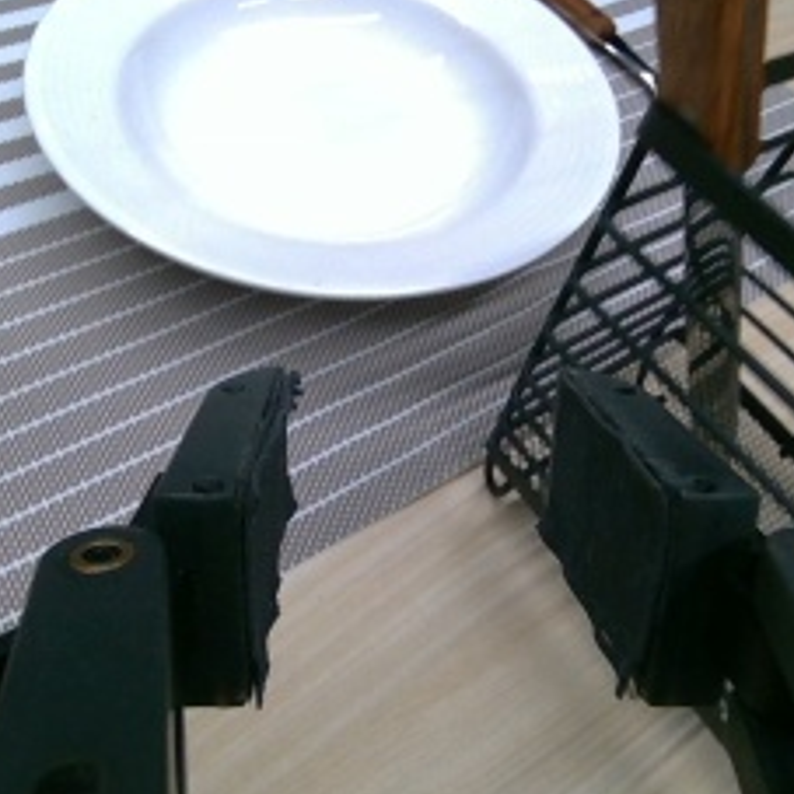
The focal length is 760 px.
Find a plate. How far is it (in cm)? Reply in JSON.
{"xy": [337, 134], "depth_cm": 29.6}
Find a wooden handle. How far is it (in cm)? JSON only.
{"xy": [711, 12], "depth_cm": 10.7}
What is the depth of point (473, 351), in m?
0.26
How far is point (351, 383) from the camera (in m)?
0.24
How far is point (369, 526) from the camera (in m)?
0.22
